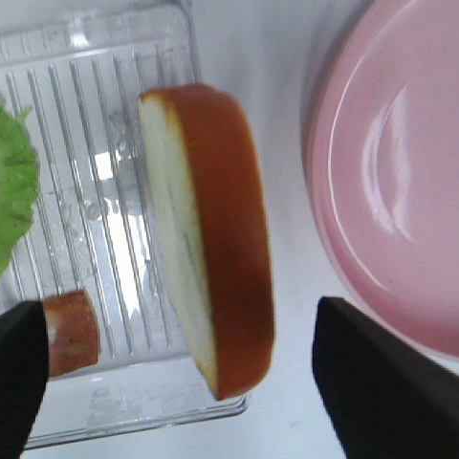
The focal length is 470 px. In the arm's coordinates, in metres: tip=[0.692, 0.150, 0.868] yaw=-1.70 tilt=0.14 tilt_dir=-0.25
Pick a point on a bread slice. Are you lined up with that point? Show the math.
Bread slice: pixel (203, 169)
Going straight down, the gripper lands at: (169, 209)
Offset right in the picture ~ 0.005 m
Offset up in the picture ~ 0.041 m
Picture right, in the arm's axes = (cos(yaw), sin(yaw)) = (cos(-1.70), sin(-1.70)) = (-0.129, -0.992)
Picture up, in the arm's axes = (-sin(yaw), cos(yaw)) = (0.992, -0.129)
Move = offset right * picture right + offset up * picture up = 0.005 * (-0.129, -0.992) + 0.041 * (0.992, -0.129) = (0.040, -0.010) m
New position = tip + move = (0.692, 0.150) + (0.040, -0.010) = (0.732, 0.140) m
Distance to move = sqrt(0.040**2 + (-0.010)**2) = 0.041 m
Lined up (within 0.02 m)? 0.041 >= 0.02, so no
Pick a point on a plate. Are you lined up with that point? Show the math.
Plate: pixel (396, 163)
Going straight down, the gripper lands at: (169, 209)
Offset right in the picture ~ 0.118 m
Offset up in the picture ~ 0.027 m
Picture right, in the arm's axes = (cos(yaw), sin(yaw)) = (cos(-1.70), sin(-1.70)) = (-0.129, -0.992)
Picture up, in the arm's axes = (-sin(yaw), cos(yaw)) = (0.992, -0.129)
Move = offset right * picture right + offset up * picture up = 0.118 * (-0.129, -0.992) + 0.027 * (0.992, -0.129) = (0.012, -0.121) m
New position = tip + move = (0.692, 0.150) + (0.012, -0.121) = (0.704, 0.029) m
Distance to move = sqrt(0.012**2 + (-0.121)**2) = 0.122 m
Lined up (within 0.02 m)? 0.122 >= 0.02, so no
